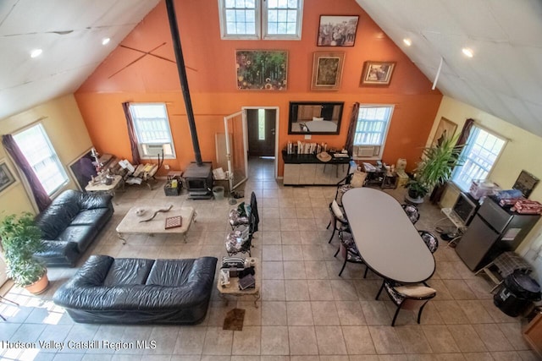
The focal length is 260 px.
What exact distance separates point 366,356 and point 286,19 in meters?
6.15

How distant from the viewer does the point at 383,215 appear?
174 inches

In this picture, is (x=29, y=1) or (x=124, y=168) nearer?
(x=29, y=1)

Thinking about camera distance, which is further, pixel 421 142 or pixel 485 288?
pixel 421 142

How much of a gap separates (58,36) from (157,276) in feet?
12.3

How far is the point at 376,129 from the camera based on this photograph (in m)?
6.75

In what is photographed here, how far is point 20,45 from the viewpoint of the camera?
126 inches

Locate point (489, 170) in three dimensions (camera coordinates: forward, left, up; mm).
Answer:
(5047, -4294, 200)

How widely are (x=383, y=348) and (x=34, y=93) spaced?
7.08m

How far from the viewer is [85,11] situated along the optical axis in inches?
138

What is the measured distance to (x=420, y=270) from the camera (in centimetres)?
348

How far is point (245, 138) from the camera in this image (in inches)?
269

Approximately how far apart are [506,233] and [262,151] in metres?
6.18

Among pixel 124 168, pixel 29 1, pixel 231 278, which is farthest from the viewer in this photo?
pixel 124 168

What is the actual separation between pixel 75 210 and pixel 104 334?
285cm

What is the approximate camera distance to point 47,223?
4672 mm

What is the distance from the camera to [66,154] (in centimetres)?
585

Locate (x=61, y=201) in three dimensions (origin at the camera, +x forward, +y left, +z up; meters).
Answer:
(5.14, 4.20, -0.42)

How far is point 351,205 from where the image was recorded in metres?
4.66

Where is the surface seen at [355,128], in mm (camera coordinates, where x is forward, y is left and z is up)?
(6477, -2129, 1327)

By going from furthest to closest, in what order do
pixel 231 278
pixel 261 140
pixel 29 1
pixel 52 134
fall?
pixel 261 140 → pixel 52 134 → pixel 231 278 → pixel 29 1

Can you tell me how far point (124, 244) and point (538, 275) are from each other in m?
7.11

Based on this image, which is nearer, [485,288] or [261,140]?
[485,288]
